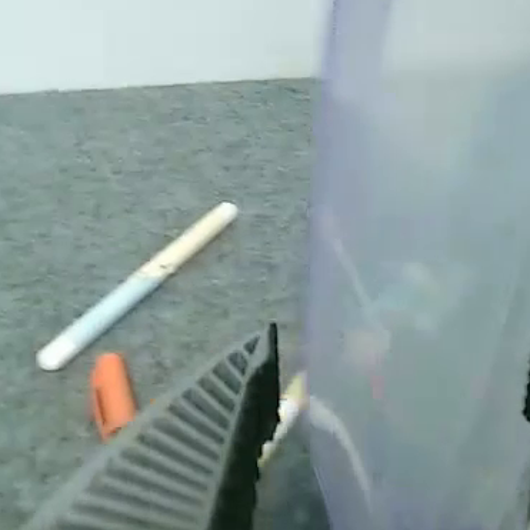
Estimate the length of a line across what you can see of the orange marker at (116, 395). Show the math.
Actual span ~ 1.7 cm
Opposite edges: (92, 397), (132, 395)
Span in the image = sqrt((132 - 92)**2 + (397 - 395)**2) = 40 px
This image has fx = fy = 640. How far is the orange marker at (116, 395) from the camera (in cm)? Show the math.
Distance = focal length * actual span / span in the image = 640 * 1.7 / 40 = 27.2 cm
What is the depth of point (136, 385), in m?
0.295
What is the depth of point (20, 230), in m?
0.356
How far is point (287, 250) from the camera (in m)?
0.374
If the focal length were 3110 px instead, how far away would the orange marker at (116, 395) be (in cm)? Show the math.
Distance = focal length * actual span / span in the image = 3110 * 1.7 / 40 = 132.2 cm
